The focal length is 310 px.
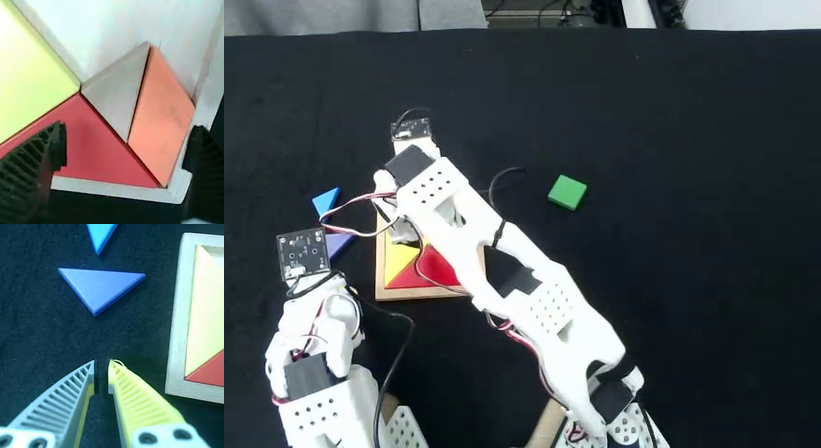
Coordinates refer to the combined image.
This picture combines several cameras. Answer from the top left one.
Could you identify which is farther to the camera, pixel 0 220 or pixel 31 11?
pixel 31 11

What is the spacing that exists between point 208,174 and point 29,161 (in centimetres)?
5.8

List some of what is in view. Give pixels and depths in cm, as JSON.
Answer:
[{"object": "pale small triangle", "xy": [117, 94], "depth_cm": 14.1}]

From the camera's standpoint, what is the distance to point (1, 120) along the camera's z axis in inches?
5.85

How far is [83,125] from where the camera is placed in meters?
0.150

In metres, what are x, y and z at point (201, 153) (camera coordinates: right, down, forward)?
(0.031, 0.014, 0.112)

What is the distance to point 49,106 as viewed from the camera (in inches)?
5.68

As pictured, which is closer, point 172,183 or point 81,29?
point 81,29

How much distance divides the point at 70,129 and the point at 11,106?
30mm

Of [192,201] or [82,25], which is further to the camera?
[82,25]

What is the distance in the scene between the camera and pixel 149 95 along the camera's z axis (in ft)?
0.460

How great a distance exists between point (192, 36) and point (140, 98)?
0.034 m

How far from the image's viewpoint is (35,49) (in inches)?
5.10

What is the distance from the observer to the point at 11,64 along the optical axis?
133mm

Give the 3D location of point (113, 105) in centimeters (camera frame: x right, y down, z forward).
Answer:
(0.1, -0.3, 14.4)

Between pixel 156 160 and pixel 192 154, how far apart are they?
40 millimetres

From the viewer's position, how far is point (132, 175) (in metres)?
0.163

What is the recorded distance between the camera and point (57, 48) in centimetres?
13.3
